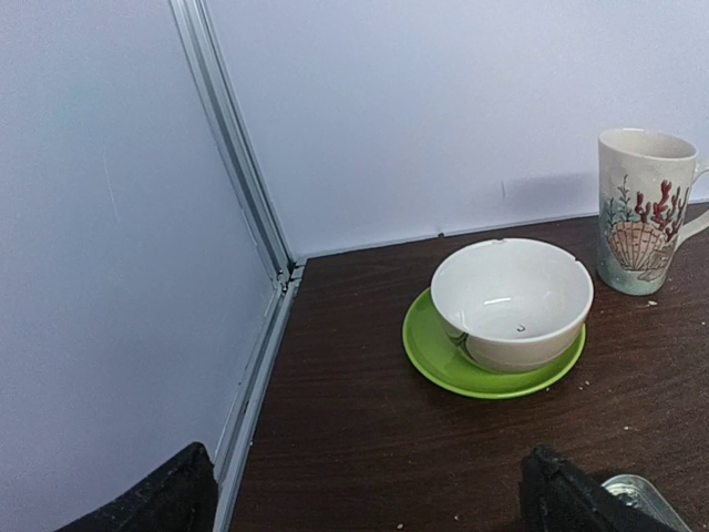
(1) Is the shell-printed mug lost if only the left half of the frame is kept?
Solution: yes
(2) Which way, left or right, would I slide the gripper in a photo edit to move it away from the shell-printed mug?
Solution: left
